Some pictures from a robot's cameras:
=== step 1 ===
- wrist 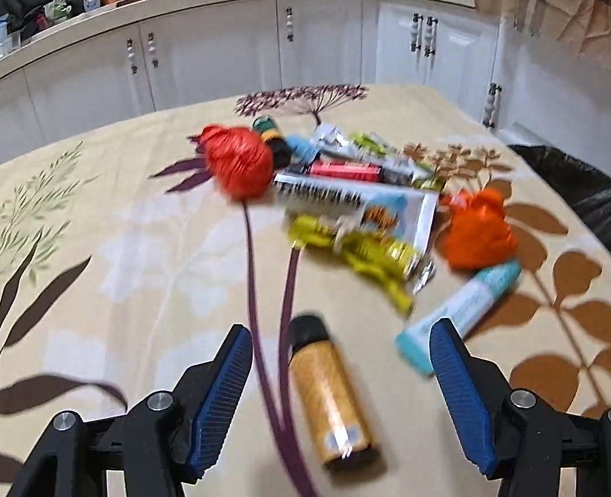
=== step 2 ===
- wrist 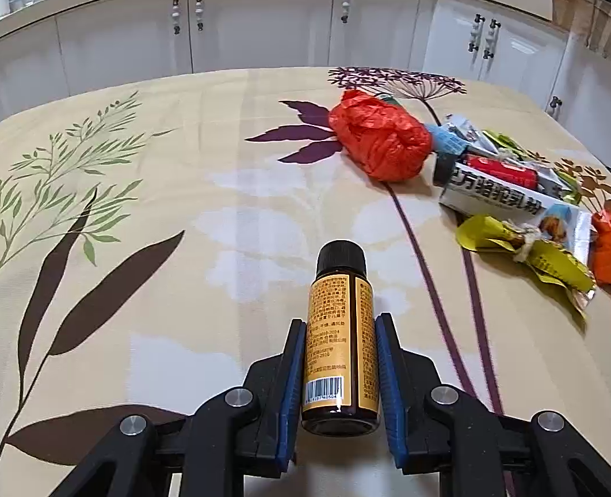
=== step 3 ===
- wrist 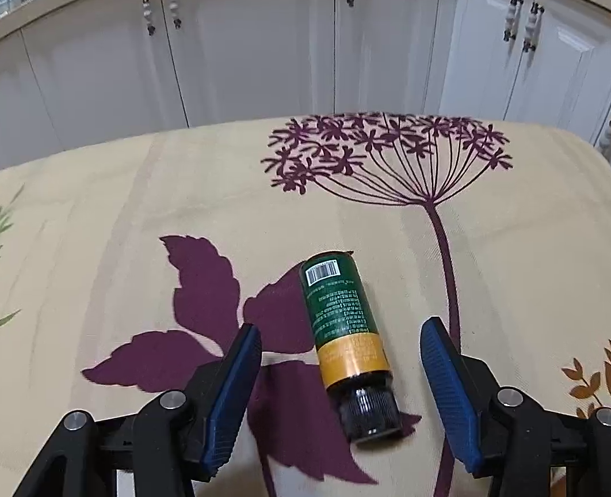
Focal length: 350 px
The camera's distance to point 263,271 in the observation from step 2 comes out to 16.7 centimetres.
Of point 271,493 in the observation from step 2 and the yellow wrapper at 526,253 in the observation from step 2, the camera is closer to point 271,493 in the observation from step 2.
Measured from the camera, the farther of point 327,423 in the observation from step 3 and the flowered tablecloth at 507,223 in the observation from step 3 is the flowered tablecloth at 507,223 in the observation from step 3.
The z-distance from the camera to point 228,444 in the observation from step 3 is 7.8 centimetres.
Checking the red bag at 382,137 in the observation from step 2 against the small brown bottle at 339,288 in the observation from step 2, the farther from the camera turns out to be the red bag.
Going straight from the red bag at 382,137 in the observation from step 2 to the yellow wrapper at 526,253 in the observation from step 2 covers 10.4 centimetres.
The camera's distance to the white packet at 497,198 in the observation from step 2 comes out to 16.8 centimetres.
